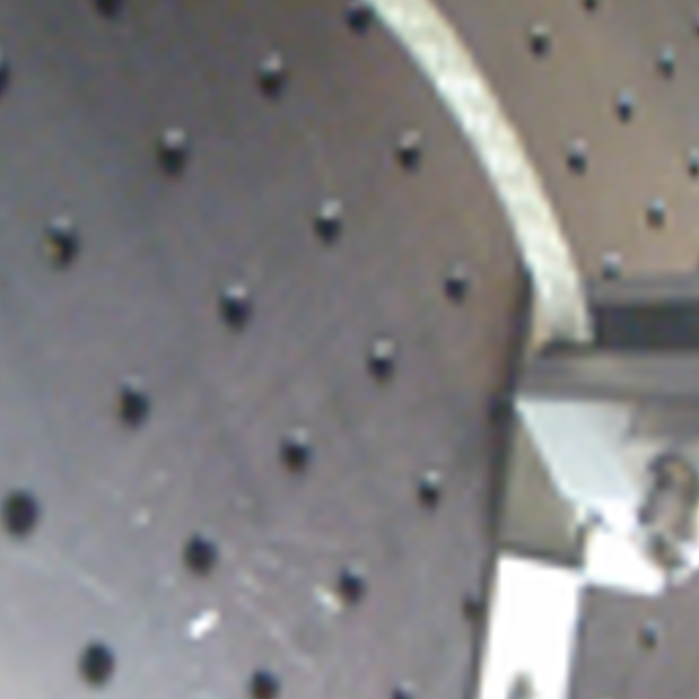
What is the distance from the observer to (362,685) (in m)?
0.18

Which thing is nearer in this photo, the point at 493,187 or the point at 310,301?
the point at 310,301

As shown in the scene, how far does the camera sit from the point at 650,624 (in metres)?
0.24

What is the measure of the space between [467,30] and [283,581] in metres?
0.10

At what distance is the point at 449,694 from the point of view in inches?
7.63

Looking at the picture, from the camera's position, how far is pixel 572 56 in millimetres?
222

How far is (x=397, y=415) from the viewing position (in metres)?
0.19

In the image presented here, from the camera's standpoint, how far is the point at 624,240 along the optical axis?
232 millimetres

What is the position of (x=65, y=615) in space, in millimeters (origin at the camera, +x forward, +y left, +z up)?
(146, 47, -33)

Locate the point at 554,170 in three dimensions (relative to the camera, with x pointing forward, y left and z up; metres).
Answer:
(0.216, -0.049, 0.033)

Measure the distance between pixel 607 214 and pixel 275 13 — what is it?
0.10 m

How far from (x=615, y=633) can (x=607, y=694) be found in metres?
0.01

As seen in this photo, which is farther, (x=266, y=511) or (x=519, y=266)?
(x=519, y=266)

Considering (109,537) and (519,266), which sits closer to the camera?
(109,537)

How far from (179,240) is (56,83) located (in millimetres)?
30

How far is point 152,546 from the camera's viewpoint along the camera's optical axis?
0.15 metres

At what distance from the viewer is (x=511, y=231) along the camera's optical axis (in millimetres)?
207

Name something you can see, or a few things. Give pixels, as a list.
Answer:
- cable [458, 83]
